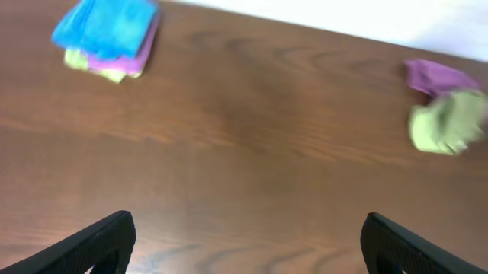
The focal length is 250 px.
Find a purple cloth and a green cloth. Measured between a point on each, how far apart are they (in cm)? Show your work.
Purple cloth: pixel (435, 79), depth ≈ 61.6 cm
Green cloth: pixel (446, 121), depth ≈ 58.8 cm
Offset across the image ≈ 10.7 cm
Depth offset = 61.6 − 58.8 = 2.8 cm
Distance = √(offset across the image² + depth offset²) = √(10.7² + 2.8²) = 11.1 cm
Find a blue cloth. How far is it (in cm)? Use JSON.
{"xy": [102, 27], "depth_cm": 42.3}
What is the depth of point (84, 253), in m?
0.068
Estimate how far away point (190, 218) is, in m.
0.448
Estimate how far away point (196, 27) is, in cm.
56.9
